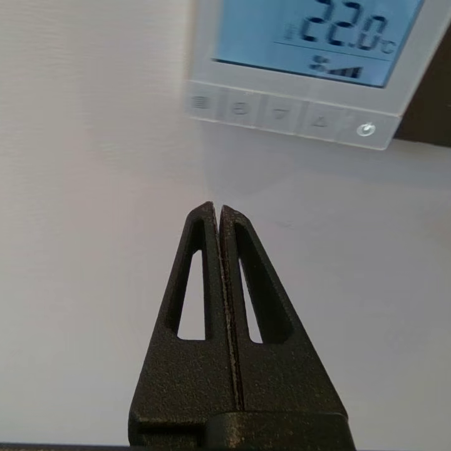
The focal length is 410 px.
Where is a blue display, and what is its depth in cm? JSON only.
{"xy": [335, 39], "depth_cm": 14.1}
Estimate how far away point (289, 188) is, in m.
0.205
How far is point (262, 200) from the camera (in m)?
0.213
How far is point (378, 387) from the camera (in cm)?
32.0
